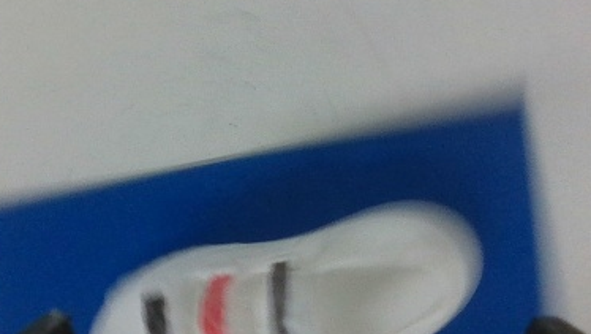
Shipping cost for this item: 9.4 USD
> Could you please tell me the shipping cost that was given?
The shipping cost is 9.4 USD.
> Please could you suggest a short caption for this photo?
Striped white shoe on blue
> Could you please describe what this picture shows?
A blurry close-up shows a white shoe-like object with black and red stripes resting on a flat blue surface, with a plain pale surface around it.
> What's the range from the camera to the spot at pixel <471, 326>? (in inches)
approx. 10.4 inches
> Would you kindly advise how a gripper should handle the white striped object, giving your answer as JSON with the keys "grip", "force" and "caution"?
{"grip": "close the fingers across its narrower width", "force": "gentle to moderate", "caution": "avoid crushing or scuffing it, and lift slowly"}
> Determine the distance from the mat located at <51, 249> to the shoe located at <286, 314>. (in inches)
approx. 3.7 inches
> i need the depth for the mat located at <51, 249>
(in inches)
approx. 9.9 inches
